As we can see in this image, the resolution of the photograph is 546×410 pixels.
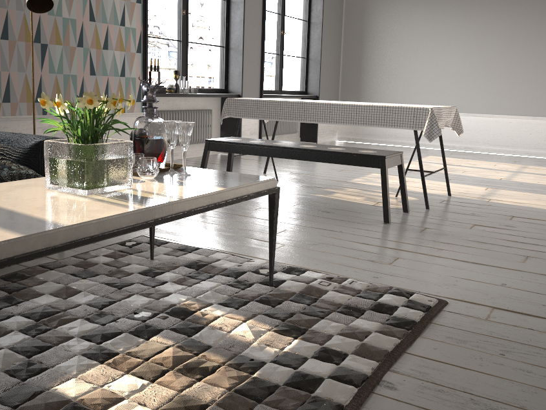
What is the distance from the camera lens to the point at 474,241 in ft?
11.6

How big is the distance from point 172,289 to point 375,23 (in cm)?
814

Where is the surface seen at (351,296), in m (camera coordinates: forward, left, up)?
(2.45, -0.33, -0.39)

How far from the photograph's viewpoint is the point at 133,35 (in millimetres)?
5587

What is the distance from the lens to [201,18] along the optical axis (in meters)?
54.7

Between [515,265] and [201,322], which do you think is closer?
[201,322]

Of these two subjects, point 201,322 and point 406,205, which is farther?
point 406,205

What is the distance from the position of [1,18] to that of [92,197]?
10.6 ft

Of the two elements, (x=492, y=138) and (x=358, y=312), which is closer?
(x=358, y=312)

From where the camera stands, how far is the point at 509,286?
2733mm

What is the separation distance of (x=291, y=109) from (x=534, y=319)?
9.65 feet

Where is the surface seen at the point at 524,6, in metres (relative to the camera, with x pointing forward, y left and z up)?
(8.36, -3.74, 2.95)

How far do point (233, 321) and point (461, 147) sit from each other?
7.80m

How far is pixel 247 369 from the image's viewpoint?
1.80m

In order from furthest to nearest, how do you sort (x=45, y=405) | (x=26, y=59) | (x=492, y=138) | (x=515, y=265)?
(x=492, y=138), (x=26, y=59), (x=515, y=265), (x=45, y=405)

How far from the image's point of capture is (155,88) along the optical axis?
8.24 feet

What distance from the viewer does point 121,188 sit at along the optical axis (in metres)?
2.03

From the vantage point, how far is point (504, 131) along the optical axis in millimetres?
8795

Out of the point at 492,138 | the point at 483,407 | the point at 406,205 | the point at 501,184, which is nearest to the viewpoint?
the point at 483,407

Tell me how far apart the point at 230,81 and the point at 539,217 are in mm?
4353

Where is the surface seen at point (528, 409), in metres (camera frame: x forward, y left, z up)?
(1.68, -0.73, -0.59)

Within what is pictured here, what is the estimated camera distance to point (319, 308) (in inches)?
91.2

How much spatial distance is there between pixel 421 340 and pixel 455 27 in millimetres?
7907
